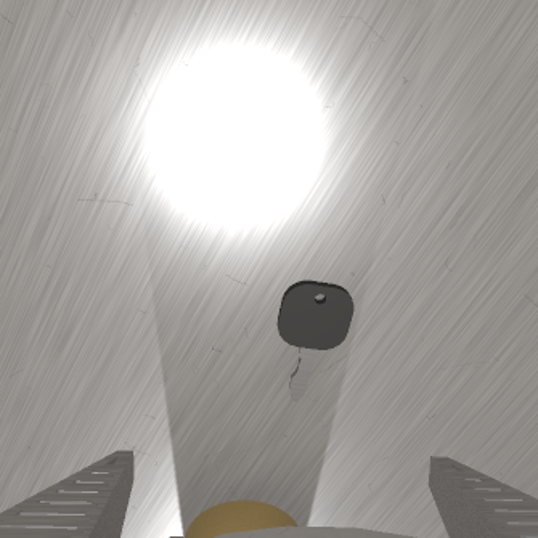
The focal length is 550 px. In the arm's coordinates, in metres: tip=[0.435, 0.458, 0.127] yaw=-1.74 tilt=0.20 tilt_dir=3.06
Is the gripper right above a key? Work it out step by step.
Key: pixel (313, 325)
Where the gripper would land: (262, 289)
Offset right in the image ≈ 0.019 m
Offset up in the image ≈ -0.013 m
Image right, in the arm's axes = (cos(yaw), sin(yaw)) = (cos(-1.74), sin(-1.74)) = (-0.168, -0.986)
Image up, in the arm's axes = (-sin(yaw), cos(yaw)) = (0.986, -0.168)
Move = offset right × image right + offset up × image up = 0.019 × (-0.168, -0.986) + (-0.013) × (0.986, -0.168) = (-0.016, -0.017) m
New position = tip + move = (0.435, 0.458) + (-0.016, -0.017) = (0.419, 0.441) m
Length of the move = √((-0.016)² + (-0.017)²) = 0.023 m
Lined up (within 0.02 m)? 0.023 ≥ 0.02, so no
